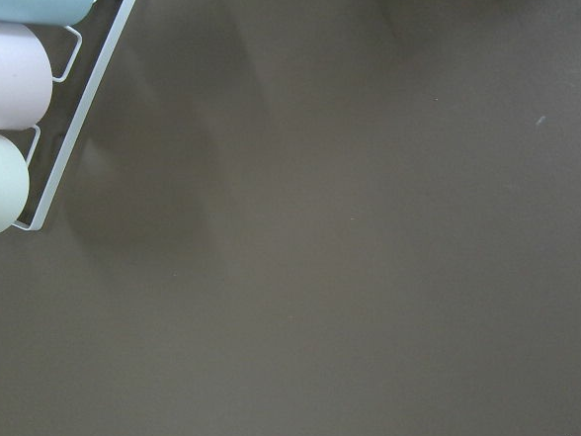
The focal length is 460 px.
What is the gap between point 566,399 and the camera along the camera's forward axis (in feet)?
1.173

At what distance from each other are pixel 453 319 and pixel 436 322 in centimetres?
1.3

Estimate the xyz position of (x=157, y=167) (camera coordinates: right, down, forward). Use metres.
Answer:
(-0.113, -0.043, 0.390)

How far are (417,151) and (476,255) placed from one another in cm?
9.5

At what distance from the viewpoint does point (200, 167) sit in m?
0.387

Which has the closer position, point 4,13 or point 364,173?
point 4,13

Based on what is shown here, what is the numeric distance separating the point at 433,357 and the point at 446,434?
62mm

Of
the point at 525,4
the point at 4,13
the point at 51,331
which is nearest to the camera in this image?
the point at 4,13

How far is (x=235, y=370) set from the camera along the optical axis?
1.254 ft

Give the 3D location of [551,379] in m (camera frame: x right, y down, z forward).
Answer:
(0.204, 0.126, 0.359)

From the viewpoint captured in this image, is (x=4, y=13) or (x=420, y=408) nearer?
(x=4, y=13)

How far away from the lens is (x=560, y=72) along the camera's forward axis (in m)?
0.360

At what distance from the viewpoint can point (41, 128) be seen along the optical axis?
398mm

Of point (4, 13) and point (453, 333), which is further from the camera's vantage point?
point (453, 333)

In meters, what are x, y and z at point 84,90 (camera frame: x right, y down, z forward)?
(-0.178, -0.110, 0.394)

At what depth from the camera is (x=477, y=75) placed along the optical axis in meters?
0.366

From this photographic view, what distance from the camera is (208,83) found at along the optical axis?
1.270 ft

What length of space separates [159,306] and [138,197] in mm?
95

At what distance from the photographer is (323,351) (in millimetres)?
375

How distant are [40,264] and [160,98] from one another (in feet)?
0.586

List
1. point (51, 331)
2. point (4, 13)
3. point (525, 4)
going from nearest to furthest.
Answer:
1. point (4, 13)
2. point (525, 4)
3. point (51, 331)

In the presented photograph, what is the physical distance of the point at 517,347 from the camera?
0.361 m

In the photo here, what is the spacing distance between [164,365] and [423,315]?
0.218 m
